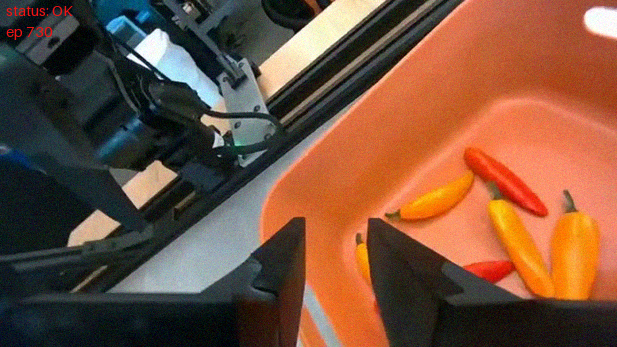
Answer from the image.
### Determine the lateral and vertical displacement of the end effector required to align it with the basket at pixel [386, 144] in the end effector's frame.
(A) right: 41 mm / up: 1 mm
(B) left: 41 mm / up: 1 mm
(A)

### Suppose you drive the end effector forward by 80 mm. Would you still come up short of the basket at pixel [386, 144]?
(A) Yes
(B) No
(A)

